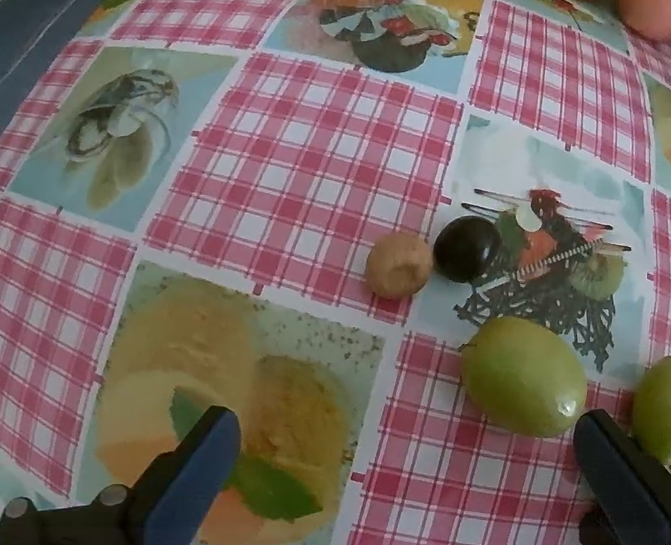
| pixel (492, 189) distance to camera (centimetres) | 18 |
| more distant of pixel (527, 373) / the small brown fruit at (398, 264) | small brown fruit at (398, 264) |
| depth reading for pixel (168, 423) (centimetres) | 15 |
| pixel (662, 112) z-depth (centimetres) | 20 |
